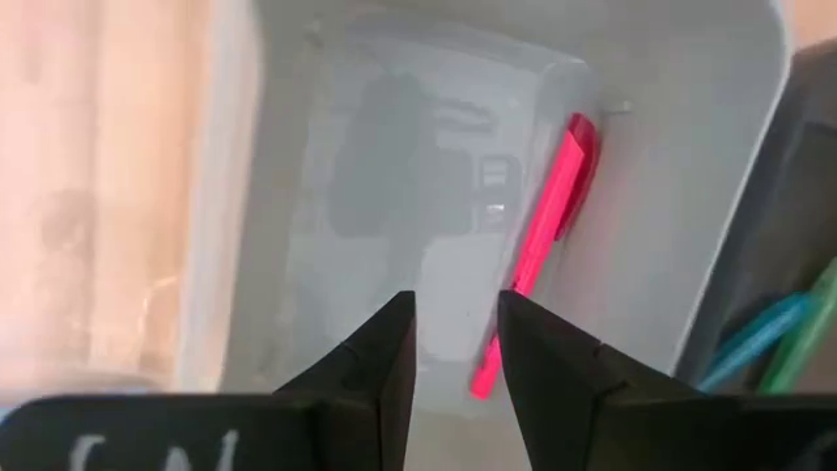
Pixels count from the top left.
How much does the wrist need to advance for the fingertips to be even with the red-pink marker, in cm? Just the number. (Use missing if it's out of view.) Answer: 7.9
